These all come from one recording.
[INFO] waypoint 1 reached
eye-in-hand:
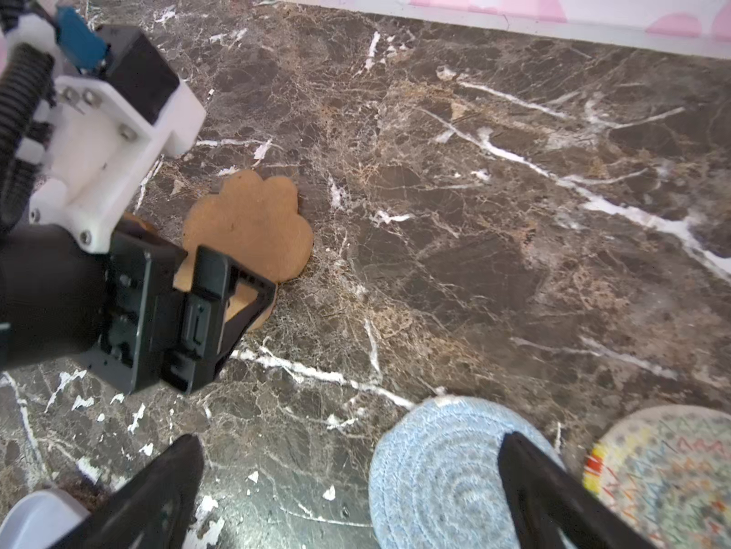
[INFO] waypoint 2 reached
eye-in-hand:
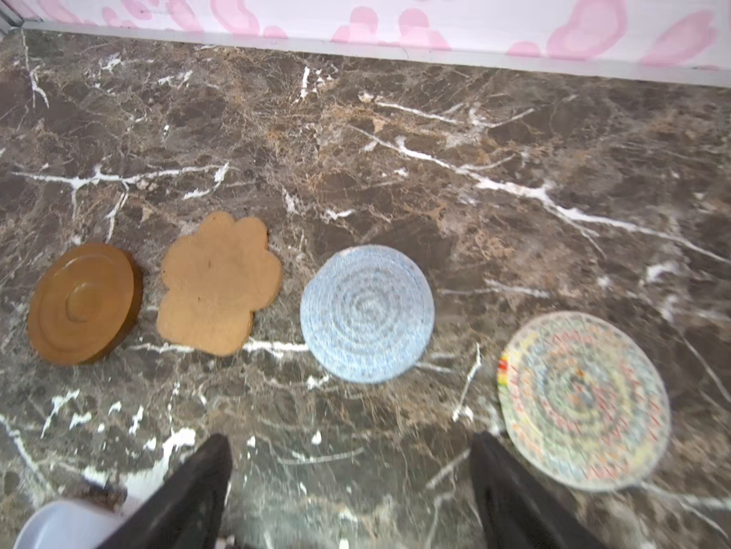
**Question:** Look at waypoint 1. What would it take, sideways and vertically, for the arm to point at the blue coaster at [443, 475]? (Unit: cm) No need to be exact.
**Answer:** right: 6 centimetres; down: 9 centimetres

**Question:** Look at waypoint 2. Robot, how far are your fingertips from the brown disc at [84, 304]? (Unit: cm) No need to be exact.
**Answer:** 32 centimetres

